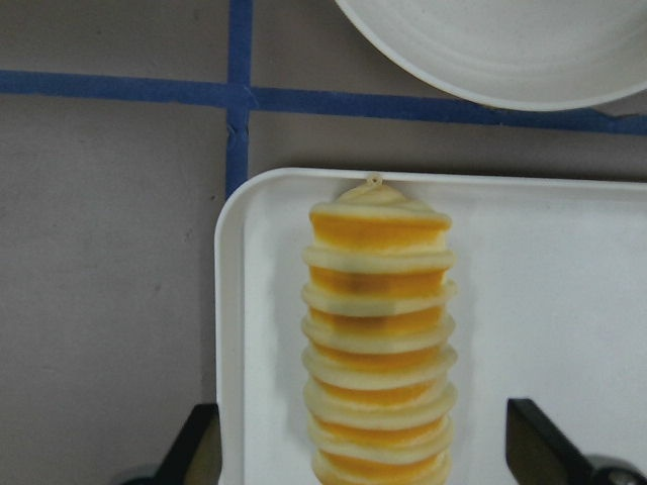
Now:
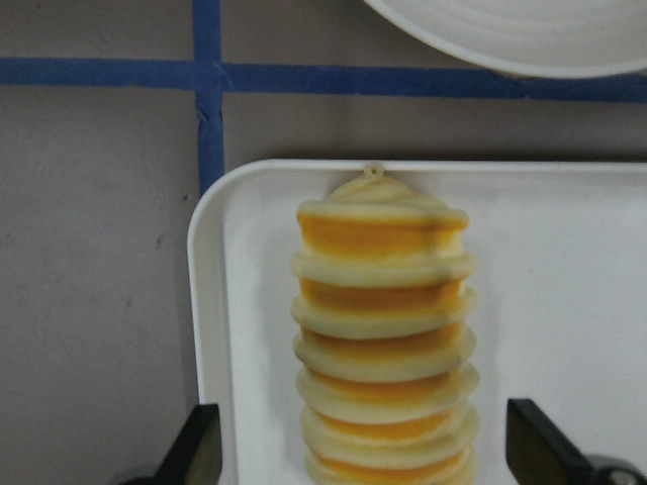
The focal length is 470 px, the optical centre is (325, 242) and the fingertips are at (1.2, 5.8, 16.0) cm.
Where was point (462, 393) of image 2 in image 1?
[442, 367]
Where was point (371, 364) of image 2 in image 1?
[368, 338]
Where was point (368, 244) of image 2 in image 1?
[369, 238]
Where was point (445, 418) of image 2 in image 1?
[428, 388]
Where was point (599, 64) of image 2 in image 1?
[560, 100]
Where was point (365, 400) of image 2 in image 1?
[362, 370]
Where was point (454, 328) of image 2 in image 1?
[437, 311]
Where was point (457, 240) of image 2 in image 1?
[441, 239]
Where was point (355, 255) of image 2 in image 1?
[358, 247]
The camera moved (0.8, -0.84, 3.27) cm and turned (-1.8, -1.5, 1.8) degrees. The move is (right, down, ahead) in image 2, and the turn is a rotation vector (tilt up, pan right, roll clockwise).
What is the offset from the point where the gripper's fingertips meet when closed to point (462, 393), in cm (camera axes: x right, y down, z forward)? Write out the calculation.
In image 1: (442, 367)
Lens distortion: small
Corrected for the turn = (442, 367) rotated by (1.8, 1.5, -1.8) degrees = (458, 348)
Shift in y = 348 - 393 = -45 px
Pixels from centre = 348 - 242 = 106 px
Depth = (focal length * move down - pixels from centre * move ahead) / shift = (470 * (-0.84) - 106 * 3.27) / (-45) = (-394.8 - 346.62) / (-45) = -741.42 / (-45) = 16.5 cm
Right of the camera = (x - centre x) * depth / focal length = (462 - 325) * 16.5 / 470 = 4.8 cm
Down from the camera = (y - centre y) * depth / focal length = (393 - 242) * 16.5 / 470 = 5.3 cm
Offset = (right, down, depth) - fingertips = (4.8, 5.3, 16.5) - (1.2, 5.8, 16.0) = (3.6, -0.5, 0.5) cm
Between the fingers? maybe
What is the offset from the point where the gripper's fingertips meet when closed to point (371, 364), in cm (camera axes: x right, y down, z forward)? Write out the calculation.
In image 1: (368, 338)
Lens distortion: small
Corrected for the turn = (368, 338) rotated by (1.8, 1.5, -1.8) degrees = (383, 321)
Shift in y = 321 - 364 = -43 px
Pixels from centre = 321 - 242 = 79 px
Depth = (focal length * move down - pixels from centre * move ahead) / shift = (470 * (-0.84) - 79 * 3.27) / (-43) = (-394.8 - 258.33) / (-43) = -653.13 / (-43) = 15.2 cm
Right of the camera = (x - centre x) * depth / focal length = (371 - 325) * 15.2 / 470 = 1.5 cm
Down from the camera = (y - centre y) * depth / focal length = (364 - 242) * 15.2 / 470 = 3.9 cm
Offset = (right, down, depth) - fingertips = (1.5, 3.9, 15.2) - (1.2, 5.8, 16.0) = (0.3, -1.9, -0.8) cm
Between the fingers? no
